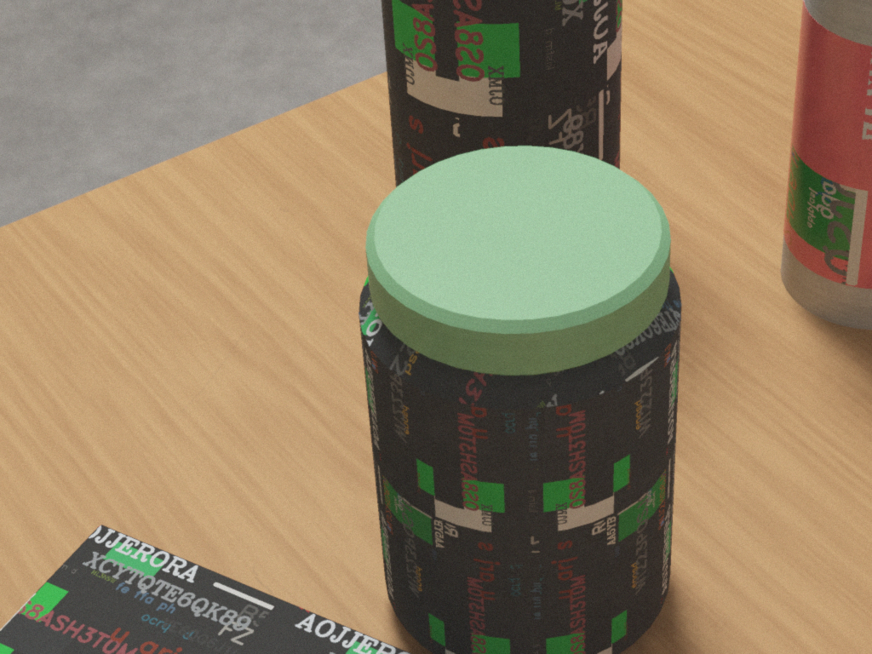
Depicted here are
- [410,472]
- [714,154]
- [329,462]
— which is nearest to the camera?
[410,472]

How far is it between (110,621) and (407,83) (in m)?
0.178

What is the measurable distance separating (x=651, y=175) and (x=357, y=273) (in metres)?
0.103

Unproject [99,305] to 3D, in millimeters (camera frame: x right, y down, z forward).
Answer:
(-101, -7, 576)

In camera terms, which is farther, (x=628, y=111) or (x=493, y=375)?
(x=628, y=111)

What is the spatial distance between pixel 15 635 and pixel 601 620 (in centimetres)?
14.2

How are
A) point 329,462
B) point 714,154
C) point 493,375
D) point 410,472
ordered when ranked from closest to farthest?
point 493,375, point 410,472, point 329,462, point 714,154

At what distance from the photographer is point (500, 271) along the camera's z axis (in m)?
0.398

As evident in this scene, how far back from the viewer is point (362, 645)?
0.456m

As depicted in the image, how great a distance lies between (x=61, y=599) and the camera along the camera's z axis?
18.59 inches

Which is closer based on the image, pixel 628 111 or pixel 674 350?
pixel 674 350

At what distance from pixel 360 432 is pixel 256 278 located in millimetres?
78

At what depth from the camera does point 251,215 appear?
607mm

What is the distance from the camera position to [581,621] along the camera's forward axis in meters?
0.440

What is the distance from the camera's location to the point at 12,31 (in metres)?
2.323

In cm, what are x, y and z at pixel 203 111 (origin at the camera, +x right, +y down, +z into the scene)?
(-26.4, -24.5, 216.8)

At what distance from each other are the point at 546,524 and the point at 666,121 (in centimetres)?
25.1

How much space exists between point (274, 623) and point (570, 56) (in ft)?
0.587

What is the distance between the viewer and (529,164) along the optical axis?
42.7cm

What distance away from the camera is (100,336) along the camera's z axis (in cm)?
56.5

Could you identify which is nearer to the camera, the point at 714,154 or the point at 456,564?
the point at 456,564

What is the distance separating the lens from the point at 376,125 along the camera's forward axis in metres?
0.642

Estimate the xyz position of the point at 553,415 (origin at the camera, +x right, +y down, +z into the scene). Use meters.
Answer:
(0.024, 0.018, 0.397)
